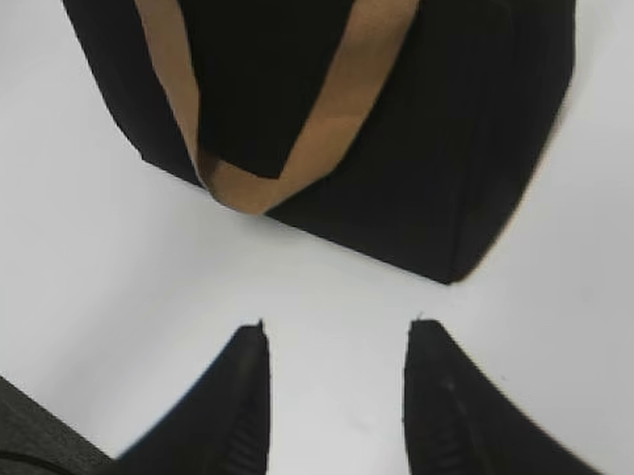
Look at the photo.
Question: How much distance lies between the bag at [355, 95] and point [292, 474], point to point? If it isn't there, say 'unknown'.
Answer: ~207 millimeters.

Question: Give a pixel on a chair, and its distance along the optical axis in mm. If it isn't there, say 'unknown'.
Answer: unknown

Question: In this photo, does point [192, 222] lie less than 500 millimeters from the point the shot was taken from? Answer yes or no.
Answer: Yes.

